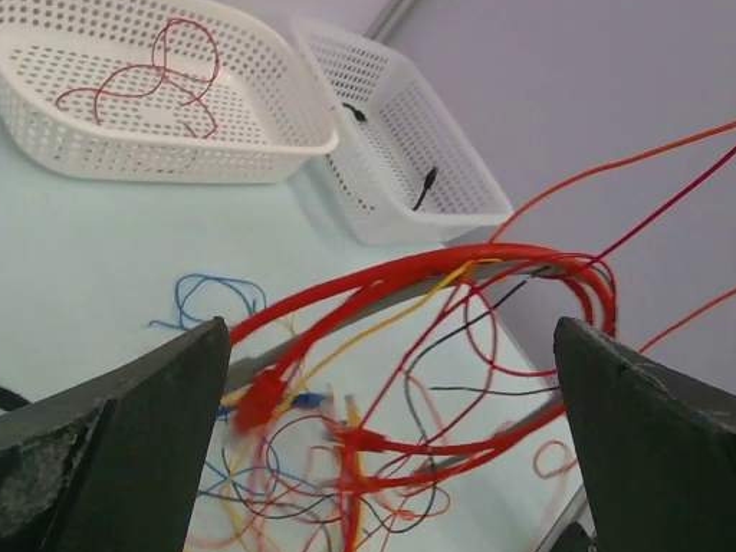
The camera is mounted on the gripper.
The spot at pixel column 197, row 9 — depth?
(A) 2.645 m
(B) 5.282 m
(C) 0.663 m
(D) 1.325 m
(C)
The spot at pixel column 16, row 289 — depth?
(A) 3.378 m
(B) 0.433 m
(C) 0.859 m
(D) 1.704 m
(B)
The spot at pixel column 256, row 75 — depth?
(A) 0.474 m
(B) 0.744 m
(B)
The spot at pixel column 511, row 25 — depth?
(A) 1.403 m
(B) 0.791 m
(B)
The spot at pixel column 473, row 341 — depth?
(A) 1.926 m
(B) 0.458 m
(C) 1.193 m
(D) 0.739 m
(D)
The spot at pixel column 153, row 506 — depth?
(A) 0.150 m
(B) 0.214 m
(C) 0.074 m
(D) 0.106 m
(D)
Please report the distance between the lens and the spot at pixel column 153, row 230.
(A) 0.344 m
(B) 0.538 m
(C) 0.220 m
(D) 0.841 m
(B)
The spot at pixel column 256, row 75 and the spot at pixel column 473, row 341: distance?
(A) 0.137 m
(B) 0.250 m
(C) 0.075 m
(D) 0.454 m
(D)
